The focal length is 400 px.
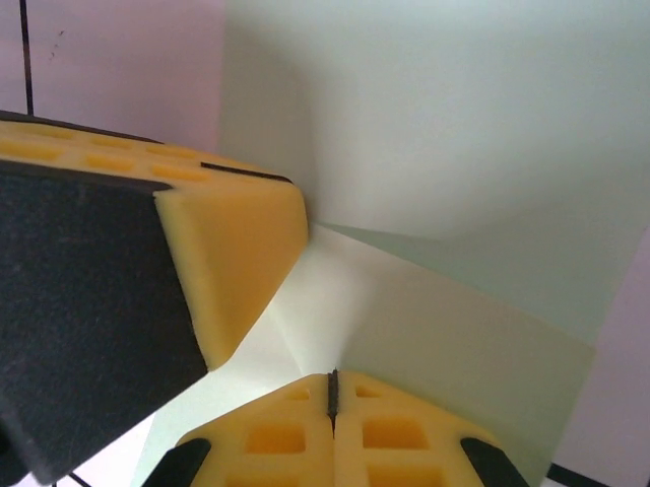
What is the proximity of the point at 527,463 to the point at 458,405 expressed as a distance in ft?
0.058

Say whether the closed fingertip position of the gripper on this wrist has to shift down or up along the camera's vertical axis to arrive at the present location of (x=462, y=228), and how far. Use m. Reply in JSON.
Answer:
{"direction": "up", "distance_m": 0.038}

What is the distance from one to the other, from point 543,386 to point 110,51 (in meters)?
0.146

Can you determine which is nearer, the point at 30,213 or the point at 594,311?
the point at 30,213

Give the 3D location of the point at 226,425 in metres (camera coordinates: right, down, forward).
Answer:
(-0.017, 0.030, 0.068)

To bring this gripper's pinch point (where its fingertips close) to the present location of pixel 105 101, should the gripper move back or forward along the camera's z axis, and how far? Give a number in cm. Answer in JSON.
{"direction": "forward", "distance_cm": 3.2}

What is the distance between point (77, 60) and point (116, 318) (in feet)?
0.354

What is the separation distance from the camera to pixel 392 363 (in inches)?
3.77

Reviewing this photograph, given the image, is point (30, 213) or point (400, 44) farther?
point (400, 44)

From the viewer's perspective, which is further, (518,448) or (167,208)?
(518,448)

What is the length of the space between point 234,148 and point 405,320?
6.2 cm

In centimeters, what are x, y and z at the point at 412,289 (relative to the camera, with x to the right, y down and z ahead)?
(2.0, 0.9, 9.0)

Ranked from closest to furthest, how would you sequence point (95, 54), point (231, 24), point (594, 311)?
point (594, 311) → point (231, 24) → point (95, 54)

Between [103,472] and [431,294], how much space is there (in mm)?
164

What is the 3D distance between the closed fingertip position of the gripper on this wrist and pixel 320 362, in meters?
0.013

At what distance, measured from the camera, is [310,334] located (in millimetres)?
105

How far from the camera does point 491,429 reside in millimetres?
87

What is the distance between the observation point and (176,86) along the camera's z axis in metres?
0.111

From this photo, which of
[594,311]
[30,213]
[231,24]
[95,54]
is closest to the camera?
[30,213]

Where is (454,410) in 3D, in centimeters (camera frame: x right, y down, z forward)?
(2.9, 3.7, 9.1)

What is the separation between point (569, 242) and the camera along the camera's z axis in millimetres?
74

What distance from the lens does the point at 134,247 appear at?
0.198 feet

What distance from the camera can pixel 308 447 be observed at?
6.2 cm

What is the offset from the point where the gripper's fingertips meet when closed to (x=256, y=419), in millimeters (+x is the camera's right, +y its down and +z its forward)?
(-14, -4, -23)

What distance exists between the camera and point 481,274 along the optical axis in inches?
3.25

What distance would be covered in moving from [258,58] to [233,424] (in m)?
0.082

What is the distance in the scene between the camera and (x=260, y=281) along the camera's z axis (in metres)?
0.081
